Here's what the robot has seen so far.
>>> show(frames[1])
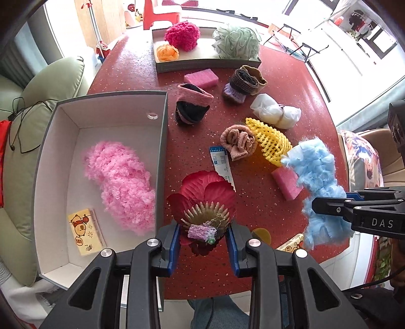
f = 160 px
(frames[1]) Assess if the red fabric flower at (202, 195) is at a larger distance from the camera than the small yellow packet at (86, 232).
no
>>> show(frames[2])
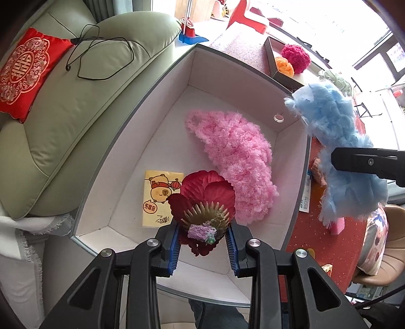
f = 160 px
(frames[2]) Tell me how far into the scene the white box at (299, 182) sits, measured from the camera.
around 16.0 cm
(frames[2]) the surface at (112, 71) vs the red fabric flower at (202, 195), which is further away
the surface at (112, 71)
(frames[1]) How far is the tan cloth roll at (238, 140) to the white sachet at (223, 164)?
around 5.8 cm
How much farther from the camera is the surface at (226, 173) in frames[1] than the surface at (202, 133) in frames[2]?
7.0 cm
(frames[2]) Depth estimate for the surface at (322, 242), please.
around 25.0 cm
